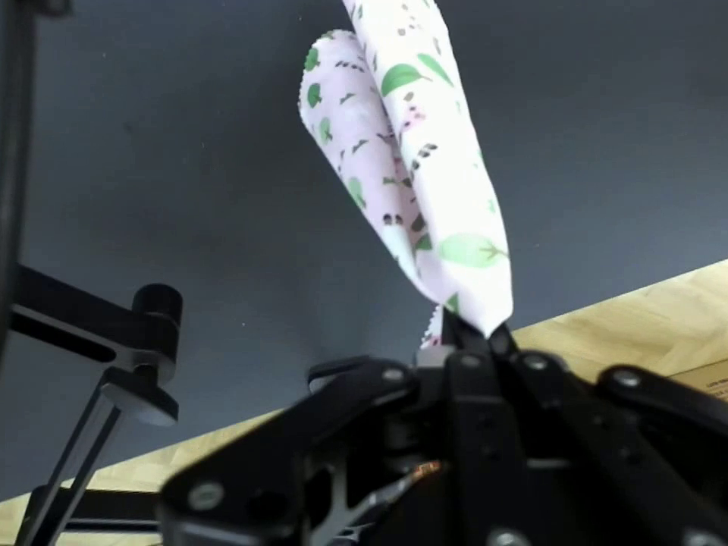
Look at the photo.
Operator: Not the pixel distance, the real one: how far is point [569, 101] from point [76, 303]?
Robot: The distance is about 16.4 in.
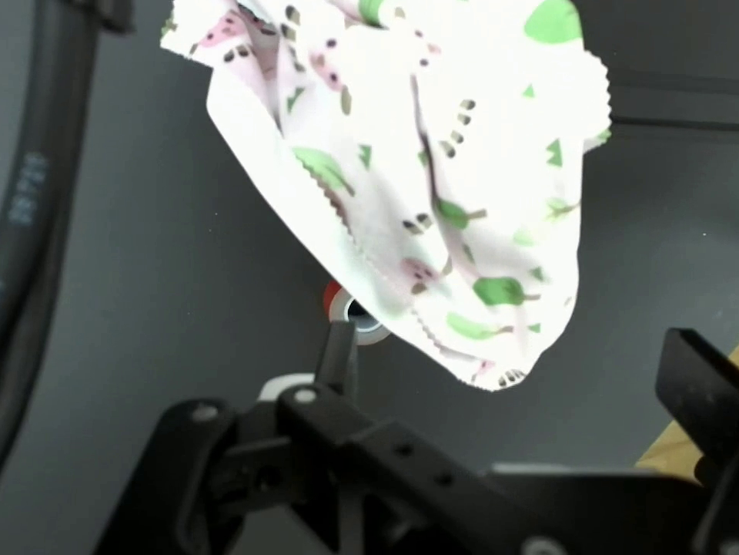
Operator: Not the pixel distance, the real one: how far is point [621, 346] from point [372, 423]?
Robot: The distance is about 17.9 in.
